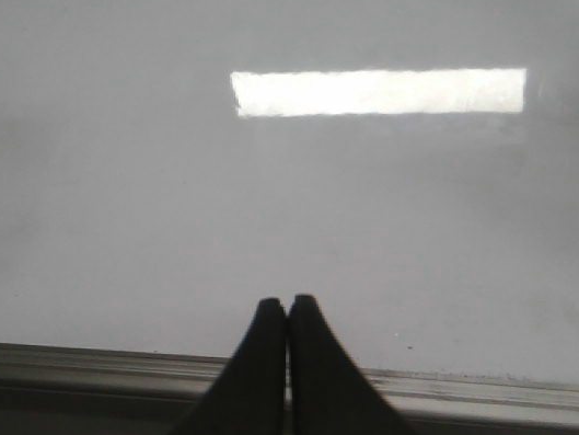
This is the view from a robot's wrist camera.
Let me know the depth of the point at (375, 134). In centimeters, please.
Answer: roughly 29.4 cm
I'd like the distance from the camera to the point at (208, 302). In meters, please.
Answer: roughly 0.278 m
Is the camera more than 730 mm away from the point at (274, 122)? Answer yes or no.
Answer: no
